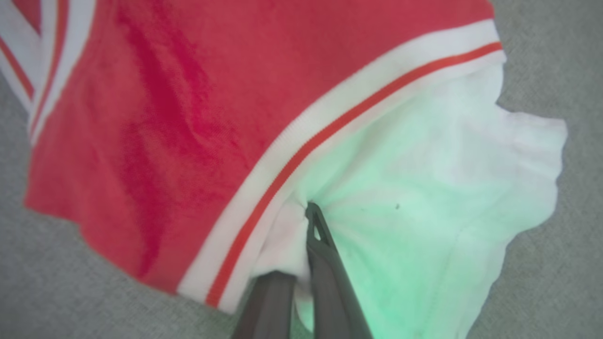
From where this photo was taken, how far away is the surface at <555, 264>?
11.2 cm.
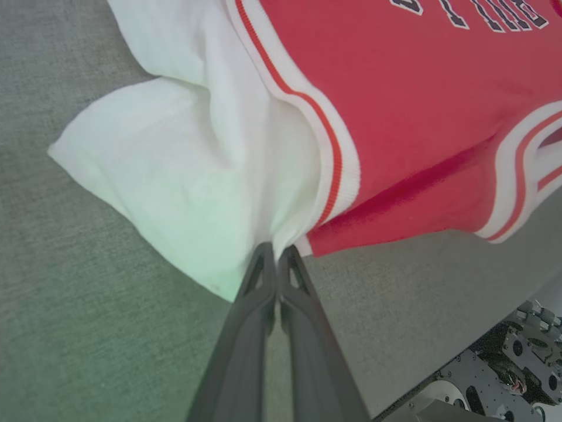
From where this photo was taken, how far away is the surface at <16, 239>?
10.9 cm.
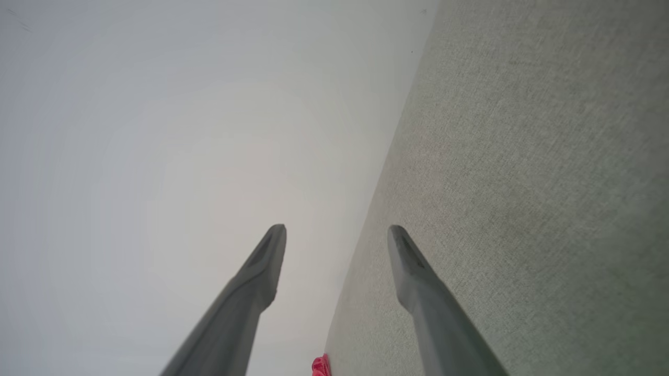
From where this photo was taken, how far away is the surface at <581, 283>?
11.2 cm.
